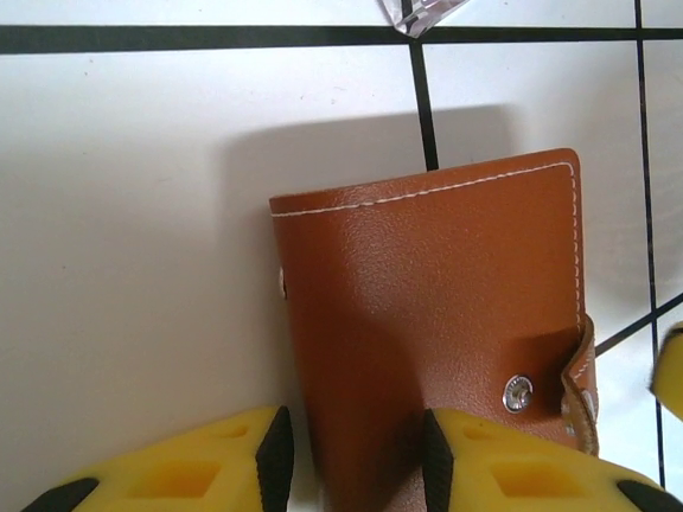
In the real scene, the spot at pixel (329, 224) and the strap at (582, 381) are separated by 2.9 inches, point to point.
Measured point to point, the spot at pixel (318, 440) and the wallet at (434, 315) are 1.2 inches apart.
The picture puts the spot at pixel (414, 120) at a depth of 4.2 inches.
